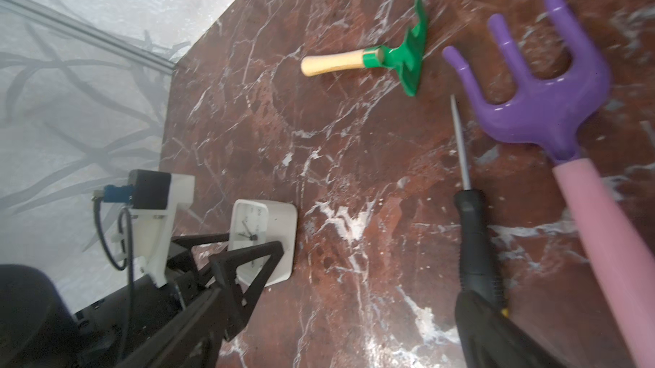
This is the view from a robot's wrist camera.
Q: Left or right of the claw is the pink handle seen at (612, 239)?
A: Right
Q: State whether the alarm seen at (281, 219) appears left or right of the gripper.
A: Left
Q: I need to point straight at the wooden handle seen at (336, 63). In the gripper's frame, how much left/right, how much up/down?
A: Left 0.2 in / up 2.3 in
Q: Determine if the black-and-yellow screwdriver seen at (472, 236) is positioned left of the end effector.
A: No
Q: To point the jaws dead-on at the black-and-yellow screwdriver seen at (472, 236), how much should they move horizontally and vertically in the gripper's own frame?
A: Right 3.6 in / down 1.2 in
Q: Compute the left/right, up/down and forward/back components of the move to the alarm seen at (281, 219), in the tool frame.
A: Left 2.7 in / down 3.7 in / forward 6.4 in
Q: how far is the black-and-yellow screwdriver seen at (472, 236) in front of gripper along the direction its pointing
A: 2.6 in
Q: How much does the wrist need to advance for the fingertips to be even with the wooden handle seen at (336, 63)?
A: 9.0 in
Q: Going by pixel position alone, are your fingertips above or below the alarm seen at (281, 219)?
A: Below
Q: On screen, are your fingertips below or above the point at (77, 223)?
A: Below
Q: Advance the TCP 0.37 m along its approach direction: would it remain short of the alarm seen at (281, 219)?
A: No
